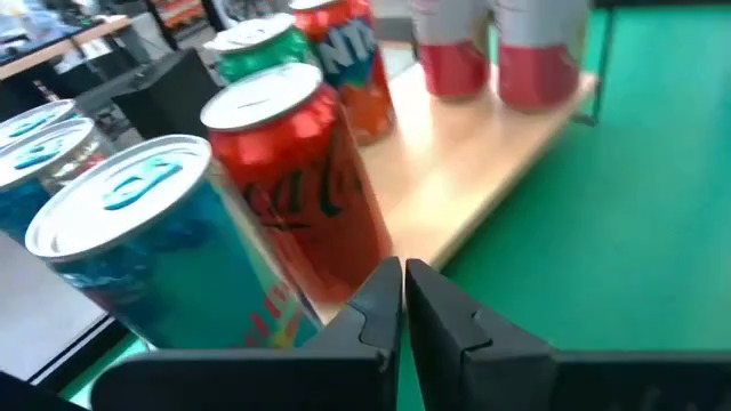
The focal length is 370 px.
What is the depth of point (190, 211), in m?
0.100
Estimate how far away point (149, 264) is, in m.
0.098
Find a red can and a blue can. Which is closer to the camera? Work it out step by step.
Red can: pixel (450, 22), depth ≈ 32.0 cm
Blue can: pixel (51, 154), depth ≈ 14.3 cm
Compare the depths: 14.3 < 32.0
Closer: blue can
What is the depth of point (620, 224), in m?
0.264
